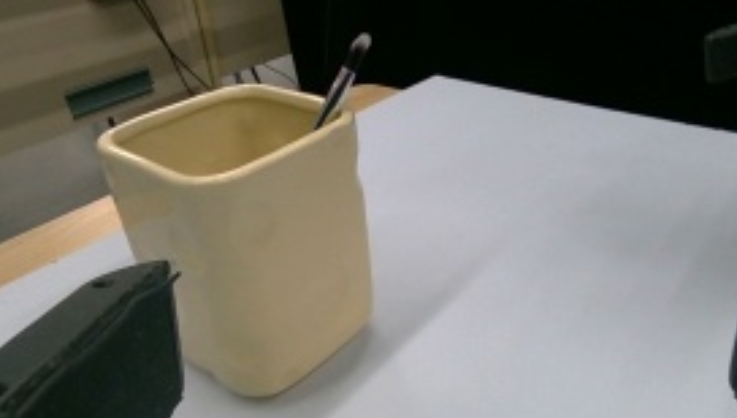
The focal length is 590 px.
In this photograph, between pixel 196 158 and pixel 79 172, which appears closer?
pixel 196 158

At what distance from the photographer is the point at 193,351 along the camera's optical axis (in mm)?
258

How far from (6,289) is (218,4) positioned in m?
1.379

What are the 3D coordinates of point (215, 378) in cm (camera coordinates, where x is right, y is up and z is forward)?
(-7.0, -7.8, 26.8)

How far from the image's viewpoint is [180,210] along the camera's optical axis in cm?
20.5

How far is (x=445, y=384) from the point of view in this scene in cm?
25.3

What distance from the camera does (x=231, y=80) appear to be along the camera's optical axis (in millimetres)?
1749

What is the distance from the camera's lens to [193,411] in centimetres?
25.2

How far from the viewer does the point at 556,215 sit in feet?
1.198

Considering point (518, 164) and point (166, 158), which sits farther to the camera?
point (518, 164)

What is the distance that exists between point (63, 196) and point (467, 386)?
1857 millimetres

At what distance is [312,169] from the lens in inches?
8.71

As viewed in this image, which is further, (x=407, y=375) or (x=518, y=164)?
(x=518, y=164)

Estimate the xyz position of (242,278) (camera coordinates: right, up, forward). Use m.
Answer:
(-0.045, -0.025, 0.213)

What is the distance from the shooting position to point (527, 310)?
0.953ft

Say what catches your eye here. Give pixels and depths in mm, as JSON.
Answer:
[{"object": "cup", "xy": [242, 234], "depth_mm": 206}, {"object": "thin dark-tipped stick", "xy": [342, 77], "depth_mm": 232}]

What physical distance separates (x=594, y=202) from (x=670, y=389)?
0.522ft

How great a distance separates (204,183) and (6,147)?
1.347 m
